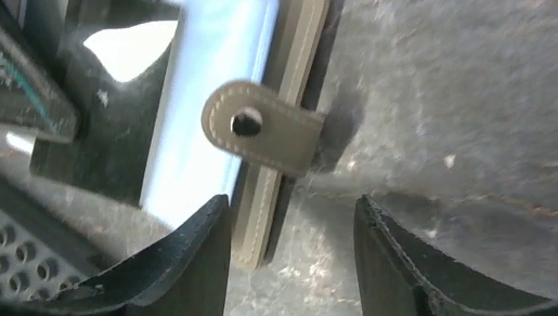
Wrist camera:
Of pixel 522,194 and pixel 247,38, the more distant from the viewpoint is pixel 247,38.
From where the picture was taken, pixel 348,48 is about 0.156 m away.
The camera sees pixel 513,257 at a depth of 0.135 m.
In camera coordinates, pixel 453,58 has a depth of 0.140 m.
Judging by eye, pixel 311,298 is 0.170 m from the camera.
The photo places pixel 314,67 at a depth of 0.162 m.
